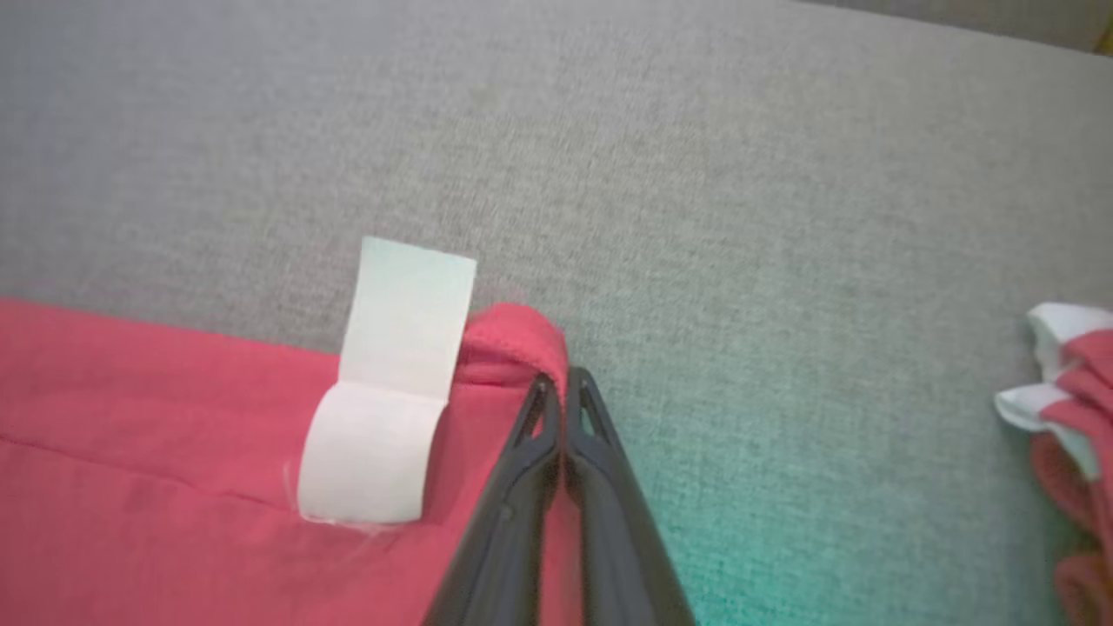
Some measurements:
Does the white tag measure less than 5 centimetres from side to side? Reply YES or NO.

YES

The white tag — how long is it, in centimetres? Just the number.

6.3

